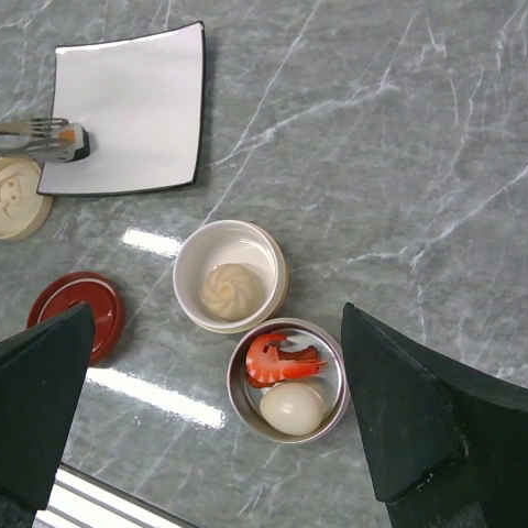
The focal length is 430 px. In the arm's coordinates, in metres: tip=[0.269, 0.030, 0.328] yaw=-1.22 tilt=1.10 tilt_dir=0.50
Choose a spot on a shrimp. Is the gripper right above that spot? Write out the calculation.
Shrimp: pixel (279, 360)
Where the gripper would land: (310, 338)
Error right in the picture ≈ -0.026 m
Error up in the picture ≈ -0.020 m
Picture right, in the arm's axes = (cos(yaw), sin(yaw)) = (cos(-1.22), sin(-1.22)) = (0.344, -0.939)
Picture up, in the arm's axes = (-sin(yaw), cos(yaw)) = (0.939, 0.344)
Move = error right · picture right + error up · picture up = -0.026 · (0.344, -0.939) + (-0.020) · (0.939, 0.344) = (-0.028, 0.018) m
Goal = tip + move = (0.269, 0.030) + (-0.028, 0.018) = (0.241, 0.048) m
Distance to move = √((-0.028)² + 0.018²) = 0.033 m
Lined up (within 0.02 m)? 0.033 ≥ 0.02, so no
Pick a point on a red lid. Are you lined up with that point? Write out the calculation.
Red lid: pixel (106, 312)
Where the gripper would land: (310, 338)
Error right in the picture ≈ -0.230 m
Error up in the picture ≈ 0.029 m
Picture right, in the arm's axes = (cos(yaw), sin(yaw)) = (cos(-1.22), sin(-1.22)) = (0.344, -0.939)
Picture up, in the arm's axes = (-sin(yaw), cos(yaw)) = (0.939, 0.344)
Move = error right · picture right + error up · picture up = -0.230 · (0.344, -0.939) + 0.029 · (0.939, 0.344) = (-0.052, 0.226) m
Goal = tip + move = (0.269, 0.030) + (-0.052, 0.226) = (0.217, 0.256) m
Distance to move = √((-0.052)² + 0.226²) = 0.232 m
Lined up (within 0.02 m)? 0.232 ≥ 0.02, so no
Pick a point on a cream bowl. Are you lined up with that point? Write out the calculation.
Cream bowl: pixel (266, 259)
Where the gripper would land: (310, 338)
Error right in the picture ≈ -0.043 m
Error up in the picture ≈ 0.084 m
Picture right, in the arm's axes = (cos(yaw), sin(yaw)) = (cos(-1.22), sin(-1.22)) = (0.344, -0.939)
Picture up, in the arm's axes = (-sin(yaw), cos(yaw)) = (0.939, 0.344)
Move = error right · picture right + error up · picture up = -0.043 · (0.344, -0.939) + 0.084 · (0.939, 0.344) = (0.064, 0.069) m
Goal = tip + move = (0.269, 0.030) + (0.064, 0.069) = (0.333, 0.099) m
Distance to move = √(0.064² + 0.069²) = 0.094 m
Lined up (within 0.02 m)? 0.094 ≥ 0.02, so no
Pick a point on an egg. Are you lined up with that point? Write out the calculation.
Egg: pixel (294, 407)
Where the gripper would land: (310, 338)
Error right in the picture ≈ -0.013 m
Error up in the picture ≈ -0.064 m
Picture right, in the arm's axes = (cos(yaw), sin(yaw)) = (cos(-1.22), sin(-1.22)) = (0.344, -0.939)
Picture up, in the arm's axes = (-sin(yaw), cos(yaw)) = (0.939, 0.344)
Move = error right · picture right + error up · picture up = -0.013 · (0.344, -0.939) + (-0.064) · (0.939, 0.344) = (-0.065, -0.010) m
Goal = tip + move = (0.269, 0.030) + (-0.065, -0.010) = (0.204, 0.020) m
Distance to move = √((-0.065)² + (-0.010)²) = 0.066 m
Lined up (within 0.02 m)? 0.066 ≥ 0.02, so no
